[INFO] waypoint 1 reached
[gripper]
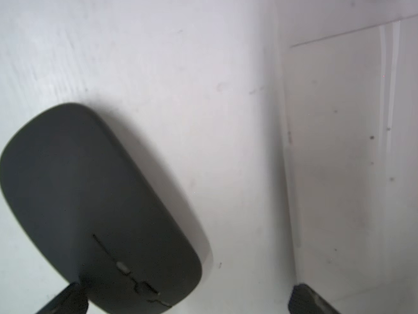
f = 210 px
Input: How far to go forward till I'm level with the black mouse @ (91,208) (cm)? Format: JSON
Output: {"value_cm": 1.1}
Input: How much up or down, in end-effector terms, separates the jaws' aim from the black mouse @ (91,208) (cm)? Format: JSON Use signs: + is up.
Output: {"up_cm": 3.6}
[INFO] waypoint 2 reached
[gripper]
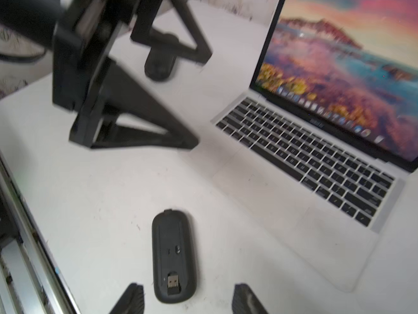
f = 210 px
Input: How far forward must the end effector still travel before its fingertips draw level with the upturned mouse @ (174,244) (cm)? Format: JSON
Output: {"value_cm": 15.2}
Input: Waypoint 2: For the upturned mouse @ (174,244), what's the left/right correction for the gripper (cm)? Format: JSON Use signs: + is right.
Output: {"right_cm": -1.4}
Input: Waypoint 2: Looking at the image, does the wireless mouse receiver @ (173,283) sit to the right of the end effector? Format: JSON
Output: {"value": false}
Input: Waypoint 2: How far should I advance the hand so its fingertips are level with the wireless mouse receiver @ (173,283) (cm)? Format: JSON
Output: {"value_cm": 11.4}
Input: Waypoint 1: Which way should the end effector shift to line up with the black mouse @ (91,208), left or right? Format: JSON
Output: {"value": "left"}
